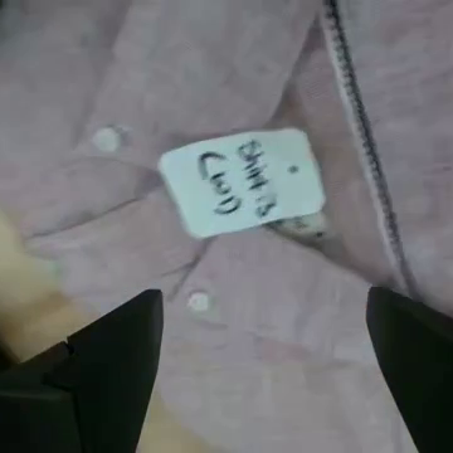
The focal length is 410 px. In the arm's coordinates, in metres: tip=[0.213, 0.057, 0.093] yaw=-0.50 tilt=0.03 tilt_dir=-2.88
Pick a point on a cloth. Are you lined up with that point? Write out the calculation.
Cloth: pixel (452, 96)
Going straight down, the gripper lands at: (255, 242)
Gap right in the picture ≈ 0.054 m
Gap up in the picture ≈ 0.051 m
Picture right, in the arm's axes = (cos(yaw), sin(yaw)) = (cos(-0.50), sin(-0.50)) = (0.878, -0.479)
Picture up, in the arm's axes = (-sin(yaw), cos(yaw)) = (0.479, 0.878)
Move = gap right * picture right + gap up * picture up = 0.054 * (0.878, -0.479) + 0.051 * (0.479, 0.878) = (0.072, 0.019) m
New position = tip + move = (0.213, 0.057) + (0.072, 0.019) = (0.285, 0.076) m
Distance to move = sqrt(0.072^2 + 0.019^2) = 0.074 m
Lined up (within 0.02 m)? 0.074 >= 0.02, so no
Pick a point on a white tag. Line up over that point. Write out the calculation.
White tag: pixel (242, 176)
Going straight down, the gripper lands at: (255, 242)
Gap right in the picture ≈ -0.005 m
Gap up in the picture ≈ 0.026 m
Picture right, in the arm's axes = (cos(yaw), sin(yaw)) = (cos(-0.50), sin(-0.50)) = (0.878, -0.479)
Picture up, in the arm's axes = (-sin(yaw), cos(yaw)) = (0.479, 0.878)
Move = gap right * picture right + gap up * picture up = -0.005 * (0.878, -0.479) + 0.026 * (0.479, 0.878) = (0.008, 0.025) m
New position = tip + move = (0.213, 0.057) + (0.008, 0.025) = (0.221, 0.082) m
Distance to move = sqrt(0.008^2 + 0.025^2) = 0.026 m
Lined up already (within 0.02 m)? 0.026 >= 0.02, so no
